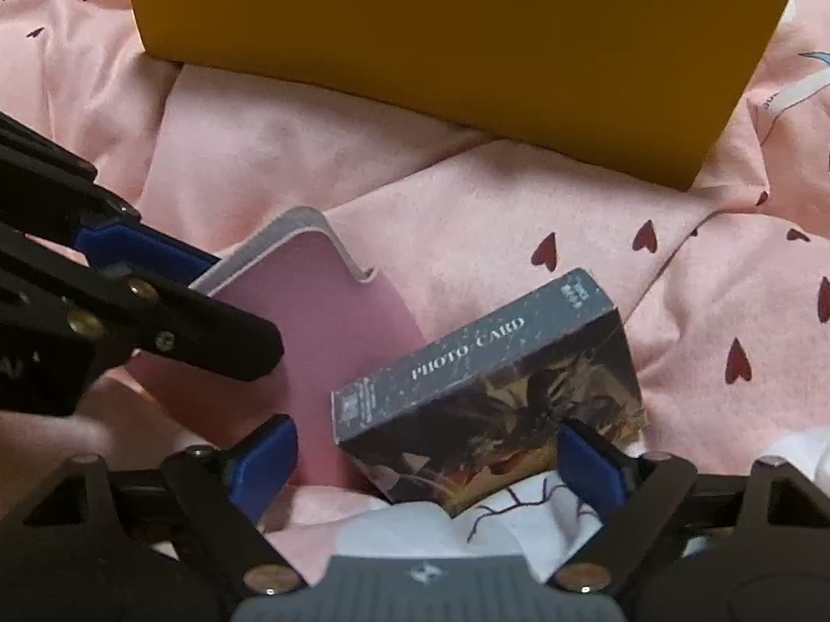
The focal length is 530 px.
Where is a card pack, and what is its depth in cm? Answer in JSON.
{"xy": [488, 398], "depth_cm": 13.7}
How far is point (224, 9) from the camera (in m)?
0.210
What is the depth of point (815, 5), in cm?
22.4
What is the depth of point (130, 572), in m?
0.052
